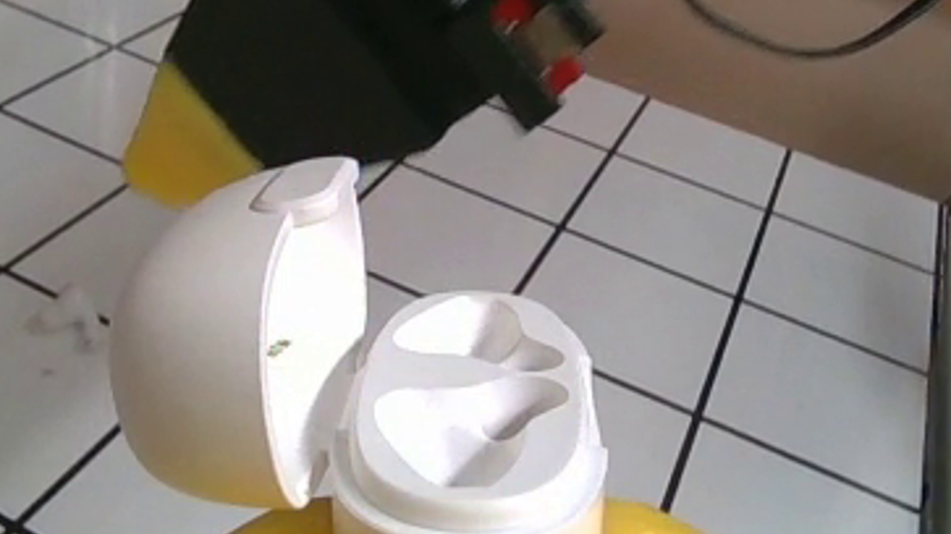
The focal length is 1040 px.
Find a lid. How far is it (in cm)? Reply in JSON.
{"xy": [239, 320], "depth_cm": 7.1}
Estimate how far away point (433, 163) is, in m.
0.598
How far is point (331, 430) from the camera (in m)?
0.087
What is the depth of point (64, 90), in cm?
59.3
